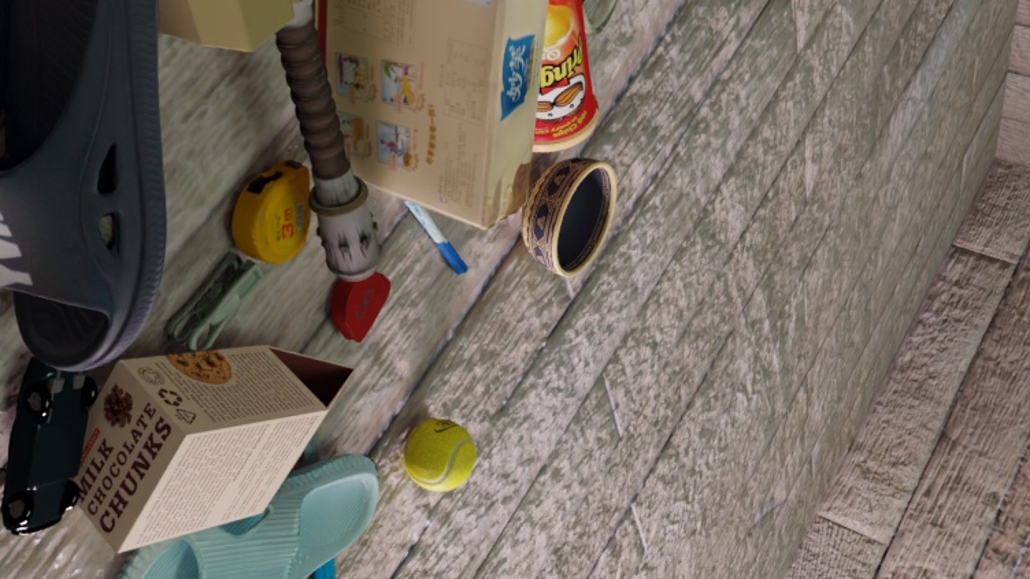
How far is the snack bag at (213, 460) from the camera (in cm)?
84.3
